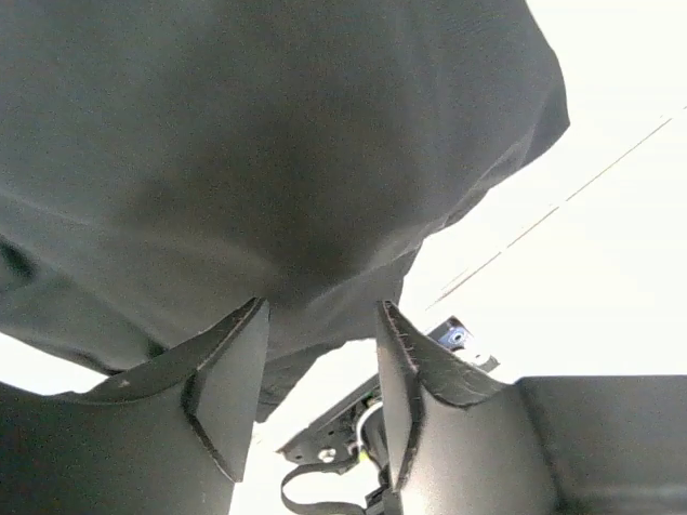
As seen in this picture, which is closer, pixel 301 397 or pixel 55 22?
pixel 55 22

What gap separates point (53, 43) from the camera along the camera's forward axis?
126 millimetres

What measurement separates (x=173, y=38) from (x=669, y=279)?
0.452m

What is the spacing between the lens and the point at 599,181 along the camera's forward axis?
29.1cm

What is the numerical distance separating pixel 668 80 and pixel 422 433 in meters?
0.303

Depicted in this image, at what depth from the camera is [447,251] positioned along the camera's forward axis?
291 millimetres

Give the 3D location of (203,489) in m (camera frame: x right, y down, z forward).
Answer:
(-0.027, 0.045, 0.081)

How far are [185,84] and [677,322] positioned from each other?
523 millimetres

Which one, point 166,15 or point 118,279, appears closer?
point 166,15

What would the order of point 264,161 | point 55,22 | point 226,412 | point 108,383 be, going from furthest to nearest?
point 264,161, point 55,22, point 226,412, point 108,383

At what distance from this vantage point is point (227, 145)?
0.157 meters

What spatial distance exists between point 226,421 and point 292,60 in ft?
0.390

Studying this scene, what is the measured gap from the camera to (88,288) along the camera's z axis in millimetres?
182

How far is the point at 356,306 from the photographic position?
0.259 m

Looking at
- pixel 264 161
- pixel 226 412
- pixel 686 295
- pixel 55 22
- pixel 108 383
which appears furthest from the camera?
pixel 686 295

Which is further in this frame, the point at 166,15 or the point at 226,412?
the point at 166,15

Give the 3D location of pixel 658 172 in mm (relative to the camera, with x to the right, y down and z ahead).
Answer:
(223, -60, 303)

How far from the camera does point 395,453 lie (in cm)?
9.6

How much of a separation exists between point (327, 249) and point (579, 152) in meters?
0.189

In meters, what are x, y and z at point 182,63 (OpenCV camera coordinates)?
(-0.053, -0.064, 0.138)

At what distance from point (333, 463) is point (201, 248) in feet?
1.025

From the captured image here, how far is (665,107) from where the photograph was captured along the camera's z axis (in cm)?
27.4

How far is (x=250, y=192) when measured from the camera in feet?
0.557
